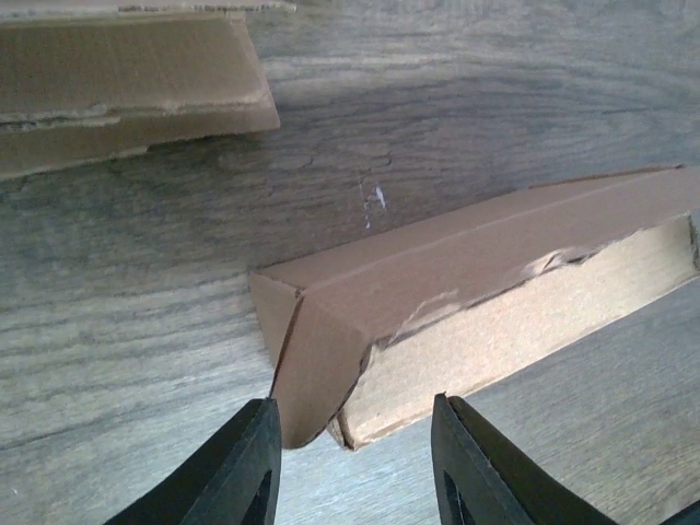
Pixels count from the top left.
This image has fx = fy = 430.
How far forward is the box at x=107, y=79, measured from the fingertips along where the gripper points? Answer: 10.0 cm
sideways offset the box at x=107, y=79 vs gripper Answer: left: 9.2 cm
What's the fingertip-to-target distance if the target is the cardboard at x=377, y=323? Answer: 2.6 cm
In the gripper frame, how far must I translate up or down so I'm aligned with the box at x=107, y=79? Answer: up: 6.8 cm
